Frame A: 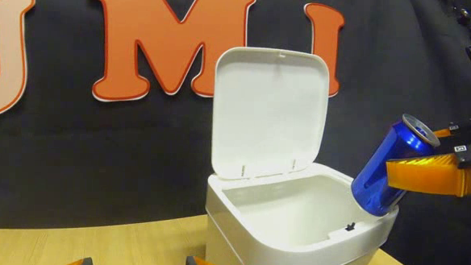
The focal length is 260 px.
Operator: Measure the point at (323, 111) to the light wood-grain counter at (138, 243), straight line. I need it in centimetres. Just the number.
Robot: 51.5
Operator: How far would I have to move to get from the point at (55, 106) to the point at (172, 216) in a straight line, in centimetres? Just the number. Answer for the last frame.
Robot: 44.9
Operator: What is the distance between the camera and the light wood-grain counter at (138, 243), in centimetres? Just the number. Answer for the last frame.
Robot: 53.0
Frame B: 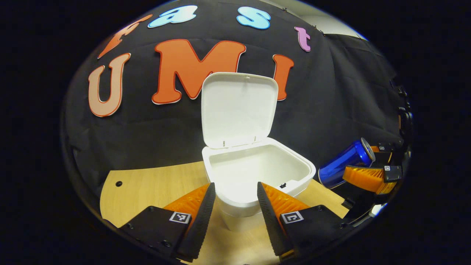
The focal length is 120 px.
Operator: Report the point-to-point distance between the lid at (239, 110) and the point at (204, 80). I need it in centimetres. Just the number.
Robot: 11.4
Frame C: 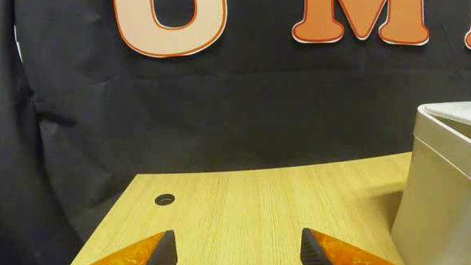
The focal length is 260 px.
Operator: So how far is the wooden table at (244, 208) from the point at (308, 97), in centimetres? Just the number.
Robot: 33.3
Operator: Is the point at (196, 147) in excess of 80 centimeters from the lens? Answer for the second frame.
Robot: No.
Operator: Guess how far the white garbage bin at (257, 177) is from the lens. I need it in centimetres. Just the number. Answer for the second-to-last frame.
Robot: 39.0
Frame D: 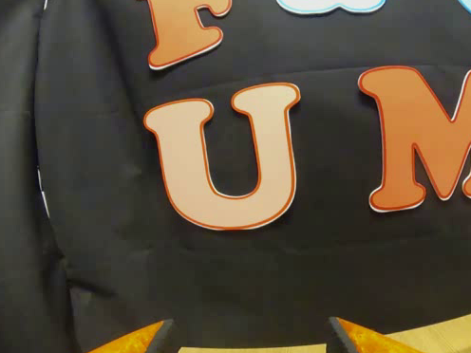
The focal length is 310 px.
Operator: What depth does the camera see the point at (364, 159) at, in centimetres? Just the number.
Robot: 52.5
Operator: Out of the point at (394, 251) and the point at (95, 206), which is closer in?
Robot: point at (394, 251)
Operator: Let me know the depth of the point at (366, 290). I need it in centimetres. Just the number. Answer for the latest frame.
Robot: 56.5
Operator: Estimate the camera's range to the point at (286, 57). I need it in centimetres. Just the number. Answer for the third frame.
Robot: 55.4
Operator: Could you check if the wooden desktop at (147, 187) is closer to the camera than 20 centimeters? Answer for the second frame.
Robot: No.
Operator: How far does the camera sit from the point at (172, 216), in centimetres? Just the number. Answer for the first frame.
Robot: 66.2
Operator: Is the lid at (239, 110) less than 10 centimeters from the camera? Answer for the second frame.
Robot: No.
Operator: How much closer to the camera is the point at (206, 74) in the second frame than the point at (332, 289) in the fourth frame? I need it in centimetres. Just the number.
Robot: 18.0
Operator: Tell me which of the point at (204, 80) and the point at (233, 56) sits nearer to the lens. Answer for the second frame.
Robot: point at (204, 80)
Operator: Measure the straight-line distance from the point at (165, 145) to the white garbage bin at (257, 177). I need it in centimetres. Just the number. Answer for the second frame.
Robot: 43.8
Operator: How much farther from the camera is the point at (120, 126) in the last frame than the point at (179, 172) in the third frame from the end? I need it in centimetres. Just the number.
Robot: 14.7
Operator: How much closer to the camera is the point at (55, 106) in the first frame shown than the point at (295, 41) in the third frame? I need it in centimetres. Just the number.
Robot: 9.3
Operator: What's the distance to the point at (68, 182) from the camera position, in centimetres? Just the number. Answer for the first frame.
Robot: 49.5
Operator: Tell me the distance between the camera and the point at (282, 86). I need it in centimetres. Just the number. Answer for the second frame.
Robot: 57.5
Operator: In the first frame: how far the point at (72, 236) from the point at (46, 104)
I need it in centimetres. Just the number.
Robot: 38.4
